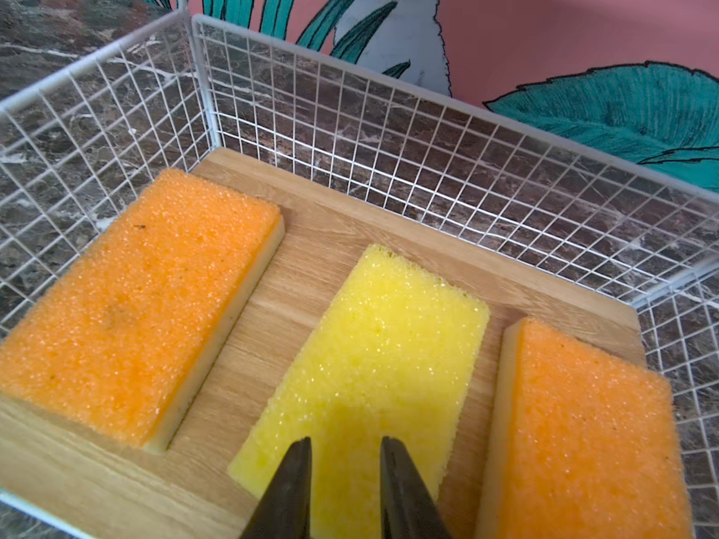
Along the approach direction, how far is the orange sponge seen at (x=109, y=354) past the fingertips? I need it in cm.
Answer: Something like 3.3cm.
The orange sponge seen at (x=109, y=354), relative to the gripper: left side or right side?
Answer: Left, as far as I can tell.
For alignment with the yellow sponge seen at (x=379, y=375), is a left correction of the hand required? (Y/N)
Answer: N
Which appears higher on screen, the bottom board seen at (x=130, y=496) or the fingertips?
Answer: In the shot, the fingertips appear higher than the bottom board seen at (x=130, y=496).
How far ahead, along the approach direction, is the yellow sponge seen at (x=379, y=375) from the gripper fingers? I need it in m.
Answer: The yellow sponge seen at (x=379, y=375) is 0.035m ahead.
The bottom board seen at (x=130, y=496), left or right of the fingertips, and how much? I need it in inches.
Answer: For the bottom board seen at (x=130, y=496): 3.1in to the left.
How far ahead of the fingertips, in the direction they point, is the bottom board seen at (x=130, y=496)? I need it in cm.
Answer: 0.7cm from the fingertips.
